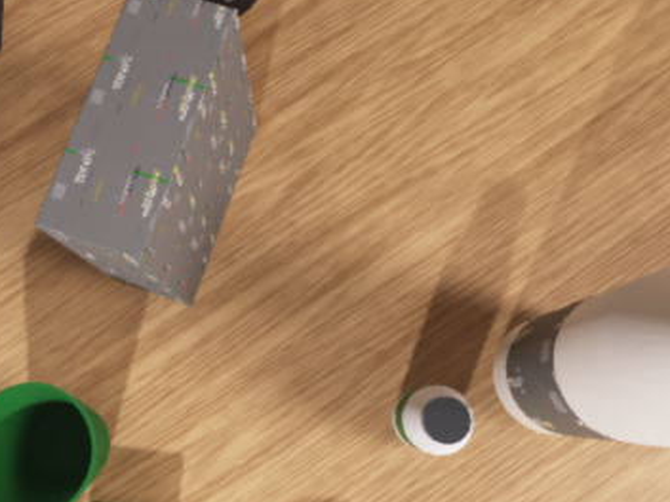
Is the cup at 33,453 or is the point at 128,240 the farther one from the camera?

cup at 33,453

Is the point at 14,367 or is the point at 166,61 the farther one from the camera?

point at 14,367

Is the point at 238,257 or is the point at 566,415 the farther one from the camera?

point at 238,257

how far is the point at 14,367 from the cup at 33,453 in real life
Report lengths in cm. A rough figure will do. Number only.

7

